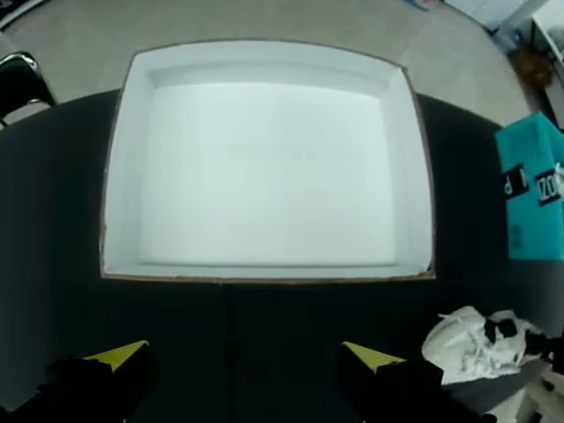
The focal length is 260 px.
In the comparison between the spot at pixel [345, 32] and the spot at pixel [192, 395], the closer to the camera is the spot at pixel [192, 395].
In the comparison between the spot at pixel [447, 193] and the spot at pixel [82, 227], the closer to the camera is the spot at pixel [82, 227].
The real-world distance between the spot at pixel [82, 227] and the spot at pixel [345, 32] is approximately 74.3cm.
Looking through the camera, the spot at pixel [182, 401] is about 29.7cm away.
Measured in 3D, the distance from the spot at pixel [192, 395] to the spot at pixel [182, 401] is 2.2cm.
